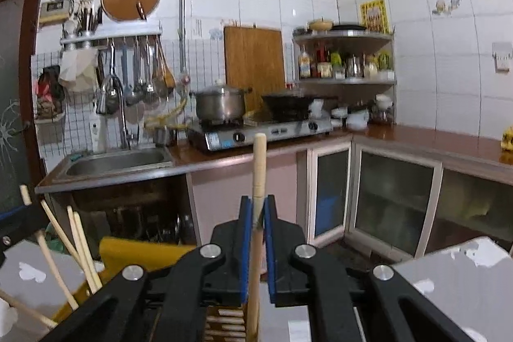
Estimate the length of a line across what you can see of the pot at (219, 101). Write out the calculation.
Real size ≈ 18.1 cm
Opposite edges: (220, 83), (220, 121)
Size in pixels = 121 - 83 = 38 px
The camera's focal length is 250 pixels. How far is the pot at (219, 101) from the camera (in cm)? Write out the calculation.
Depth = focal length · real size / size in pixels = 250 · 18.1 / 38 = 119.1 cm
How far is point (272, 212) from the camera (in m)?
0.108
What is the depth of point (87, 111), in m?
1.189
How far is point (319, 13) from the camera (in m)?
1.866
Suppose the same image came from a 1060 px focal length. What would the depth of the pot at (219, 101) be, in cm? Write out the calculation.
Depth = focal length · real size / size in pixels = 1060 · 18.1 / 38 = 504.9 cm
